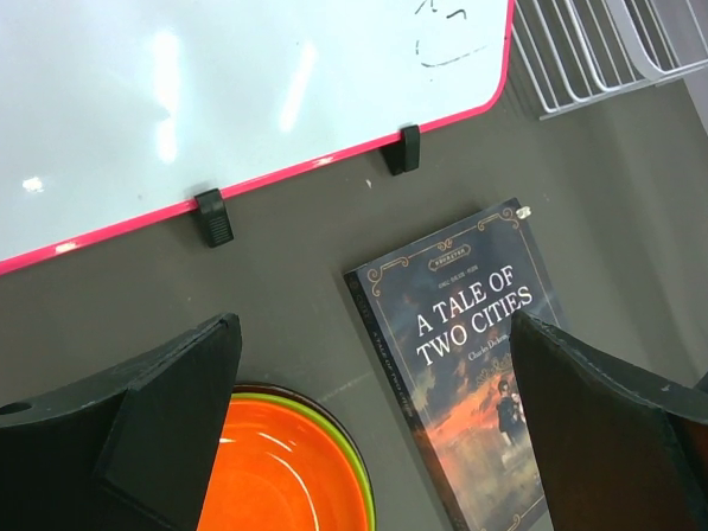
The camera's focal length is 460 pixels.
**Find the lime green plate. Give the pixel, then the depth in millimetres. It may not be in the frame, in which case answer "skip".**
[367, 500], 254 millimetres

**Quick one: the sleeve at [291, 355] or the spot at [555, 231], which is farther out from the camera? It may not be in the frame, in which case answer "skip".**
skip

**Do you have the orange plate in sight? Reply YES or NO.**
YES

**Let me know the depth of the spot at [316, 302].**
The spot at [316, 302] sits about 293 millimetres away.

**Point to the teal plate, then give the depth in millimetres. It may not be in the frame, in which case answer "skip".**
skip

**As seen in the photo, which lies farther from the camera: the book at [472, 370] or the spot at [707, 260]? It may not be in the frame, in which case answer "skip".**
The spot at [707, 260] is the more distant one.

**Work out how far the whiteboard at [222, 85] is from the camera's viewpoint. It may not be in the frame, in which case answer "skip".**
The camera is 229 millimetres from the whiteboard at [222, 85].

